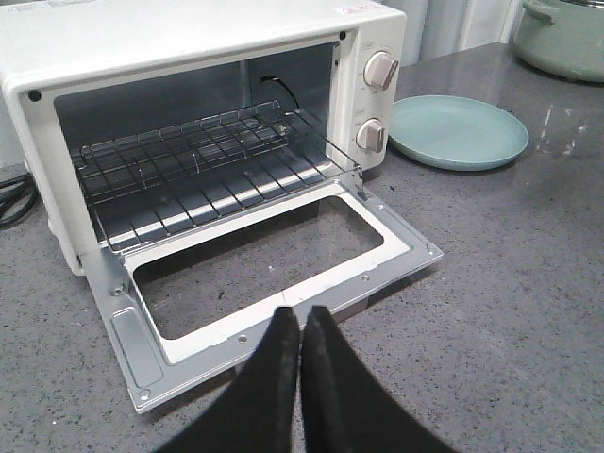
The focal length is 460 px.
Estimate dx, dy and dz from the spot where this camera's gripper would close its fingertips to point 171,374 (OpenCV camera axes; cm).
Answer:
(-9.1, 8.3, 21.0)

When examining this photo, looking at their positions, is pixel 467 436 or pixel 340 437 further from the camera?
pixel 467 436

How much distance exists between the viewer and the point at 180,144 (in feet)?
1.81

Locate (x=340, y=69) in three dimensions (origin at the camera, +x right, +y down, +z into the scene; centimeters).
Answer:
(3.7, -13.6, 45.8)

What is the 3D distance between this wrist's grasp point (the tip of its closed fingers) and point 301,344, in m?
0.02

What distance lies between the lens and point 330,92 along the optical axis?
0.48 meters

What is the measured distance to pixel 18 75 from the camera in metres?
0.31

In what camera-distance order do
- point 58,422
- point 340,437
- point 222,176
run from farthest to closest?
point 222,176 → point 58,422 → point 340,437

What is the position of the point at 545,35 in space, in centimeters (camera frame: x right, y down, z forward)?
(43.2, -30.6, 83.4)

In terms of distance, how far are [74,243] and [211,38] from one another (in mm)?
205

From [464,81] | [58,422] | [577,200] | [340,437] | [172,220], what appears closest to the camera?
[340,437]

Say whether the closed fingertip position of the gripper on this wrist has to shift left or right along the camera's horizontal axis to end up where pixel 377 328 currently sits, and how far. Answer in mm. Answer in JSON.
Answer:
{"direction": "right", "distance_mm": 65}

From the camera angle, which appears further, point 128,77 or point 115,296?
point 115,296

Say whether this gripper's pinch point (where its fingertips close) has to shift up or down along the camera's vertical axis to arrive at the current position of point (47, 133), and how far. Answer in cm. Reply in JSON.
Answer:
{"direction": "up", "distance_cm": 8.5}

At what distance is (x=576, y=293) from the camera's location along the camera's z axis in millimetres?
447

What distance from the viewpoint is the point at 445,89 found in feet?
2.67

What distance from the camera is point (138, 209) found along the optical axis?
0.46 metres

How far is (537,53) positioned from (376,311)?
683 mm

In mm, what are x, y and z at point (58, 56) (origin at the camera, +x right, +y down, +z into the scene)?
(-173, -108, 334)

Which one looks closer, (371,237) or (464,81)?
(371,237)

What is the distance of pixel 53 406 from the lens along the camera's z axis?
340 mm

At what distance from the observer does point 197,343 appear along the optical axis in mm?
345

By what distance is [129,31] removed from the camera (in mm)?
380

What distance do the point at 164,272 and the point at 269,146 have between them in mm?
199

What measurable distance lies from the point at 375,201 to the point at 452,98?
1.056 ft

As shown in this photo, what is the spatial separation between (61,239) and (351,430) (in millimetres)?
373

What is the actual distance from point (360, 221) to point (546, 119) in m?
0.44
